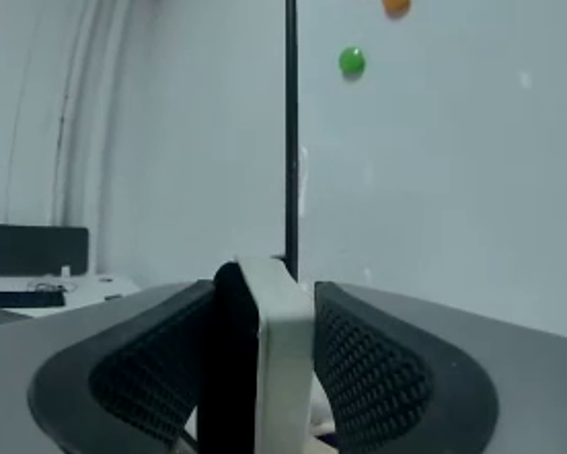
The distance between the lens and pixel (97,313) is 8.6 centimeters.
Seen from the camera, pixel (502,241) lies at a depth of 22.3 centimeters.
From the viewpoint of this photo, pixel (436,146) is 24.9 centimeters away.
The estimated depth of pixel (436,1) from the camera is 22.1 centimeters.
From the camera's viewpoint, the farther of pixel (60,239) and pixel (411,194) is pixel (60,239).
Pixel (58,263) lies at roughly 135.7 centimeters from the camera.
